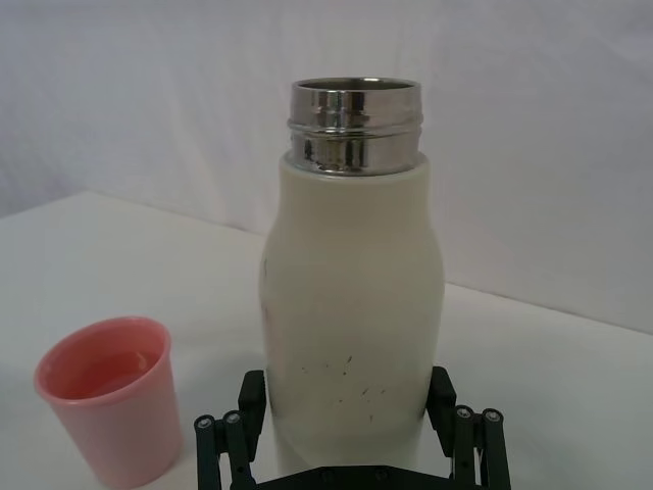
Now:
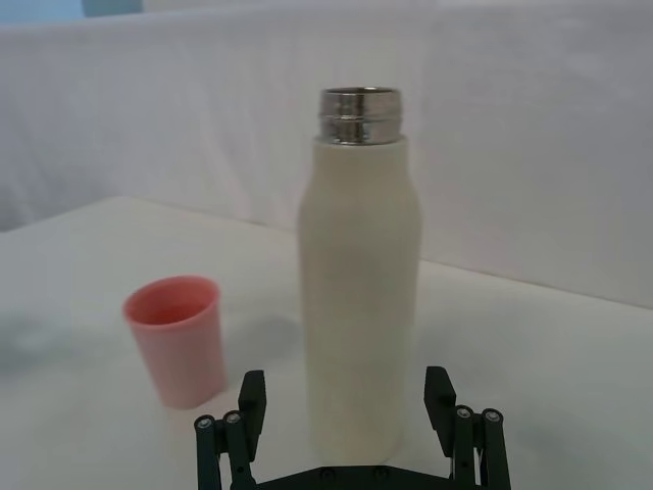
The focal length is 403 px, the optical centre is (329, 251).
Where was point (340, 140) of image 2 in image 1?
[322, 167]
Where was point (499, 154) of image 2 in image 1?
[520, 159]
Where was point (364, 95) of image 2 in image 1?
[363, 93]
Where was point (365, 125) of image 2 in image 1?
[364, 142]
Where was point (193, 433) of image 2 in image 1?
out of view
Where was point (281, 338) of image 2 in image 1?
hidden
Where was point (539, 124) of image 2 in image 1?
[572, 124]
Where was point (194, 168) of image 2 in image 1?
[166, 165]
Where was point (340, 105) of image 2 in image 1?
[322, 110]
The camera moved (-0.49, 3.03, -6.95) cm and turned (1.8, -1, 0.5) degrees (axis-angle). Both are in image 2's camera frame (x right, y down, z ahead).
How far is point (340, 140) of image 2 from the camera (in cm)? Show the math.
In image 1: (322, 167)
Lens distortion: small
With the camera's turn undone = (322, 167) rotated by (-1.8, 1, -0.5) degrees = (328, 180)
Shift in y = 180 − 140 = 40 px
Pixels from centre = 180 − 251 = -71 px
Depth = (focal length × move down − pixels from centre × move ahead) / shift = (403 × 3.03 − (-71) × (-6.95)) / 40 = (1221.09 − 493.45) / 40 = 727.64 / 40 = 18.2 cm
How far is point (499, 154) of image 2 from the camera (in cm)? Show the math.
In image 1: (520, 159)
Lens distortion: small
With the camera's turn undone = (520, 159) rotated by (-1.8, 1, -0.5) degrees = (527, 170)
Shift in x = 527 − 499 = 28 px
Pixels from centre = 527 − 329 = 198 px
Depth = (focal length × move right − pixels from centre × move ahead) / shift = (403 × (-0.49) − 198 × (-6.95)) / 28 = (-197.47 − (-1376.1)) / 28 = 1178.63 / 28 = 42.1 cm
